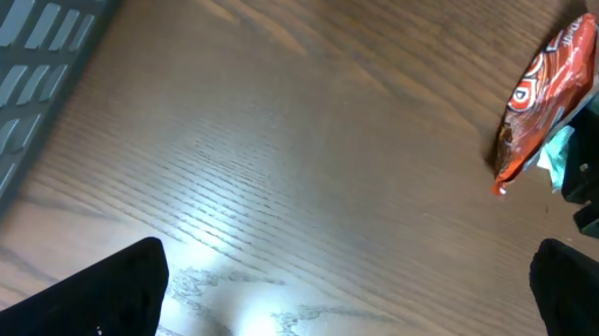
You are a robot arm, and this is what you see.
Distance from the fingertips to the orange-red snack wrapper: 28.6 cm.
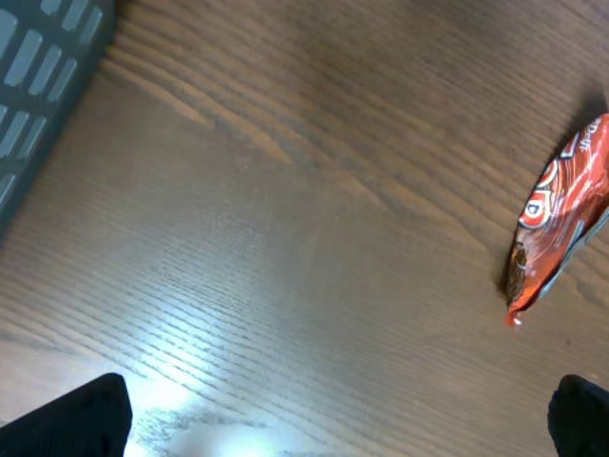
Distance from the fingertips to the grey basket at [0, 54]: 19.9 cm.
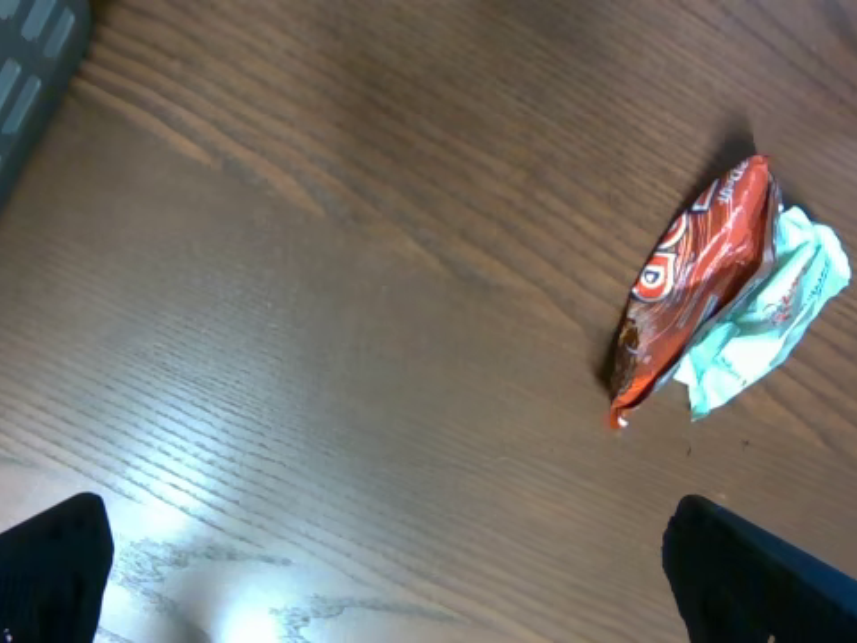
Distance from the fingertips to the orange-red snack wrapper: 28.7 cm.
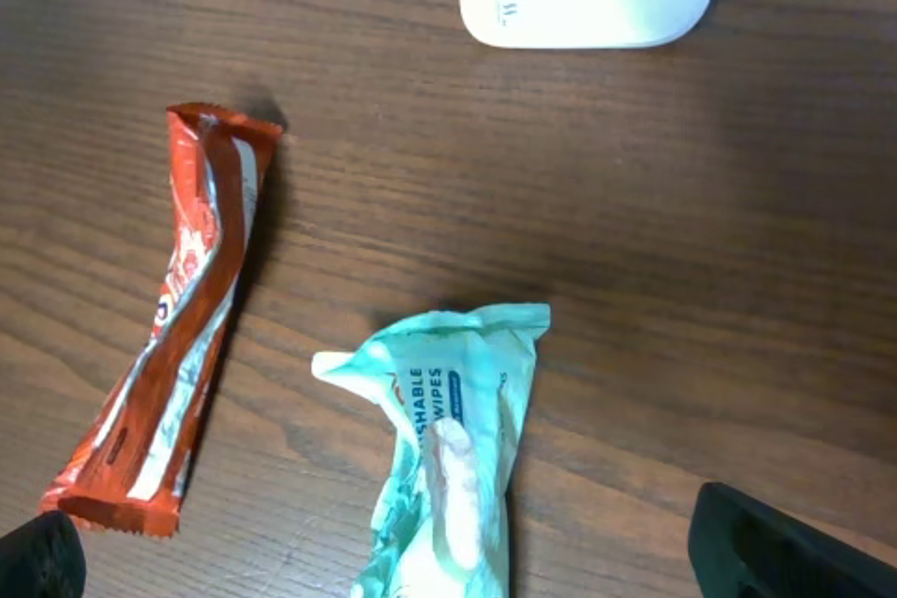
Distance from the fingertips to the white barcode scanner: 22.3 cm.
